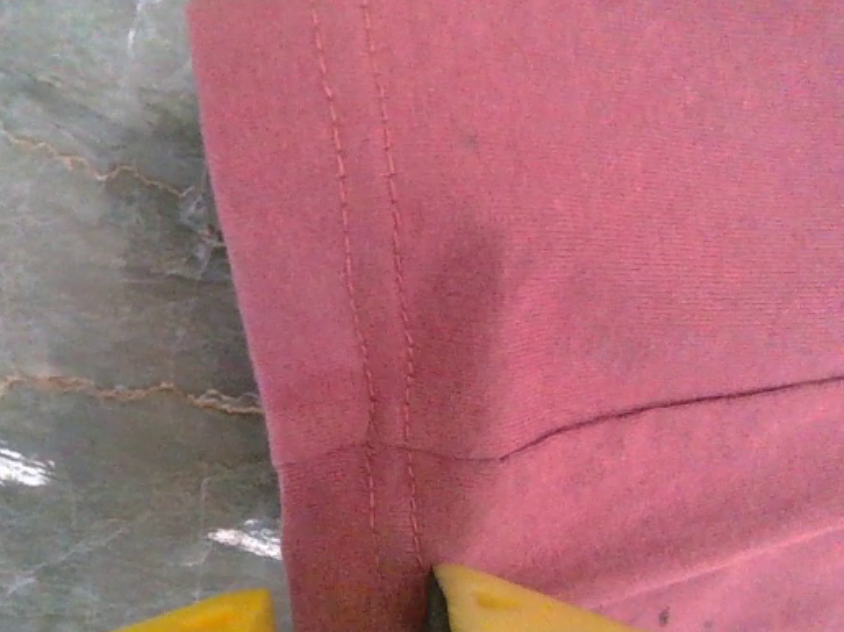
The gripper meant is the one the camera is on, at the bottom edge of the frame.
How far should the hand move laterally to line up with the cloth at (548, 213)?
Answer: 2.6cm right
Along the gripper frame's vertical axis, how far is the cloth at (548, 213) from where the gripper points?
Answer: 5.2cm up
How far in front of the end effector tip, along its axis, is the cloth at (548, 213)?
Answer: Roughly 1.8cm
